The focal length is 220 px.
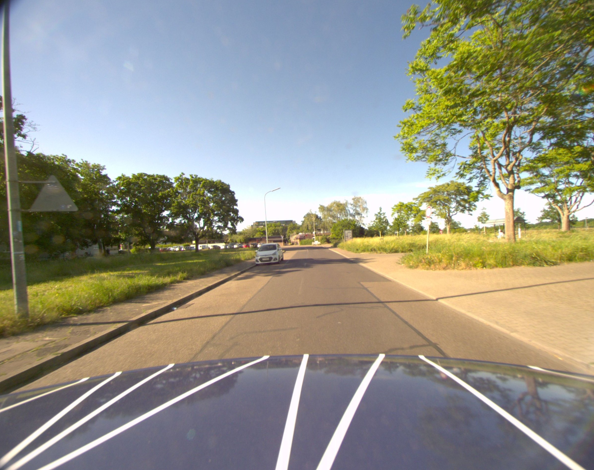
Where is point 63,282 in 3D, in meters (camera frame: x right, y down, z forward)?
(-10.92, 2.22, 10.96)

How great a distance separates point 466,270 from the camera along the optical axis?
8.68 metres

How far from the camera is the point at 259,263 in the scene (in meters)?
15.3

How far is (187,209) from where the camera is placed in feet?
126

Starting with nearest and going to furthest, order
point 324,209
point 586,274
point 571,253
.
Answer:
point 586,274 < point 571,253 < point 324,209

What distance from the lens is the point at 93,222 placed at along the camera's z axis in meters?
42.1

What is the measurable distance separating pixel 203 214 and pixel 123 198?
1625 cm

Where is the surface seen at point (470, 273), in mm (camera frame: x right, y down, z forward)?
(6749, 1506, 8339)

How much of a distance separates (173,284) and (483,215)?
152 ft

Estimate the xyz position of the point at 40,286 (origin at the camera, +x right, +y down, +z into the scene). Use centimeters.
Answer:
(-1095, 222, 1004)

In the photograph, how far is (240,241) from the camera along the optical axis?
263 ft

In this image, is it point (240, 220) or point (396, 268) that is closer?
point (396, 268)

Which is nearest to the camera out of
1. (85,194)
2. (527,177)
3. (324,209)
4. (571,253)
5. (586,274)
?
(586,274)

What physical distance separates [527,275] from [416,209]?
54.5 m

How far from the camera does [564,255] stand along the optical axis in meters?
8.68

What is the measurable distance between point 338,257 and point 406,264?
8.78m

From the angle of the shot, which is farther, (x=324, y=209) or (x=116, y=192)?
(x=324, y=209)

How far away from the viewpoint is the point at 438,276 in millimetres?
8437

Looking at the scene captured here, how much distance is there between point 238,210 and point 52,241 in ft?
80.5

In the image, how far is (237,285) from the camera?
9.35m

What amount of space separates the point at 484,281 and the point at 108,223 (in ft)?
179

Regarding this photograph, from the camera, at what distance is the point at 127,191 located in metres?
39.8
